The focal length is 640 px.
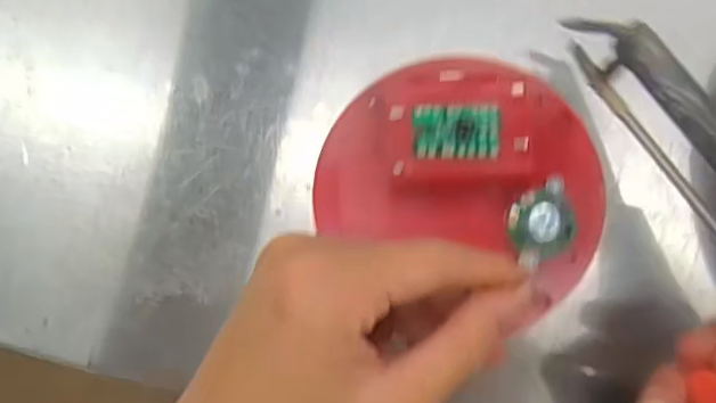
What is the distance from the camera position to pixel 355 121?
0.28 metres

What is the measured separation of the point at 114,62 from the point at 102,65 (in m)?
0.02

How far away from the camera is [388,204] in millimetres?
281

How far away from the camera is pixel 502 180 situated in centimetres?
26.8

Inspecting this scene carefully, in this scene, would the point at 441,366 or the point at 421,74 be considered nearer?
the point at 441,366

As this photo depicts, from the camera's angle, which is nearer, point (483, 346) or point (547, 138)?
point (483, 346)

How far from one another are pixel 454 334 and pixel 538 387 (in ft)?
0.70

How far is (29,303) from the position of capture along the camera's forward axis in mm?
642

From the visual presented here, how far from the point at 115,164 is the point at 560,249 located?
1.792 ft

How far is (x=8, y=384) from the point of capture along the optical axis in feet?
3.63

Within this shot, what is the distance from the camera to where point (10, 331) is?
61.0 cm

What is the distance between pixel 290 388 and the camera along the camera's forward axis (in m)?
0.19

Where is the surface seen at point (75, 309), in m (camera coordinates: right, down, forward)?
(-0.302, 0.115, 0.685)

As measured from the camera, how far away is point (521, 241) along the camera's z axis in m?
0.27

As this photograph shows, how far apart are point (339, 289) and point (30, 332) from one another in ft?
1.85

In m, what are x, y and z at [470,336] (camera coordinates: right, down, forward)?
(0.037, 0.044, 0.208)

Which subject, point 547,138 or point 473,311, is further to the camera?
point 547,138

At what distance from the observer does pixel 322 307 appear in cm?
18.4

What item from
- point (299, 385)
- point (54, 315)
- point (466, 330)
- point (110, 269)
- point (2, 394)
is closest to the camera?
point (299, 385)

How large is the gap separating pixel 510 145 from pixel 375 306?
0.359 ft

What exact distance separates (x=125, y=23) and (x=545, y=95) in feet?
1.72

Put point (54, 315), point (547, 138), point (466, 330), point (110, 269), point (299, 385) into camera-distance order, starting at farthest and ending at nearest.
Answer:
point (110, 269), point (54, 315), point (547, 138), point (466, 330), point (299, 385)

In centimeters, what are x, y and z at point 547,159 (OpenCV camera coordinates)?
(7.9, -1.7, 26.7)
